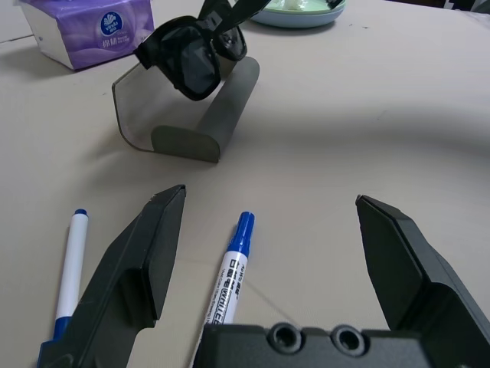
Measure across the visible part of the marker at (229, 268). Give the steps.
Physical span ~ 1.3 cm
Endpoints: (221, 266), (244, 272)
Apparent span = sqrt((244 - 221)**2 + (272 - 266)**2) = 24 px
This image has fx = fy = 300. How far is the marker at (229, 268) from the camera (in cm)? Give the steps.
Depth = focal length * physical span / apparent span = 300 * 1.3 / 24 = 16.2 cm
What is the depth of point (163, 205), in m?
0.103
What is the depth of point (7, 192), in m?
0.221
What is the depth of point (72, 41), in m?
0.333
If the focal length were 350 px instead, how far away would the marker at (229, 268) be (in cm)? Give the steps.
Depth = focal length * physical span / apparent span = 350 * 1.3 / 24 = 19.0 cm
